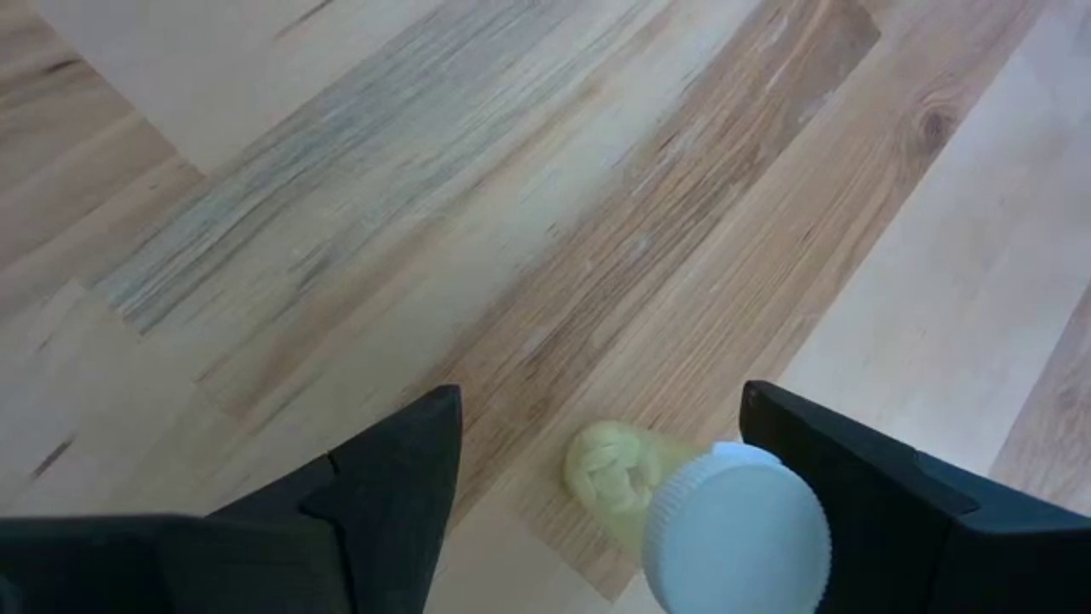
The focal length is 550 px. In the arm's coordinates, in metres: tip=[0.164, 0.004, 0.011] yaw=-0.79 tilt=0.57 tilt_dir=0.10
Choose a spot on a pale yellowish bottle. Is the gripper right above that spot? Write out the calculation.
Pale yellowish bottle: pixel (692, 510)
Where the gripper would land: (556, 400)
Gap right in the picture: about -0.011 m (measured parallel to the ground, though from here the point appears right of the landing spot)
Gap up in the picture: about -0.009 m
Picture right, in the arm's axes = (cos(yaw), sin(yaw)) = (cos(-0.79), sin(-0.79)) = (0.704, -0.710)
Picture up, in the arm's axes = (-sin(yaw), cos(yaw)) = (0.710, 0.704)
Move = gap right * picture right + gap up * picture up = -0.011 * (0.704, -0.710) + (-0.009) * (0.710, 0.704) = (-0.014, 0.001) m
Goal = tip + move = (0.164, 0.004) + (-0.014, 0.001) = (0.150, 0.005) m
Distance to move = sqrt((-0.014)^2 + 0.001^2) = 0.014 m
Lined up (within 0.02 m)? 0.014 < 0.02, so yes
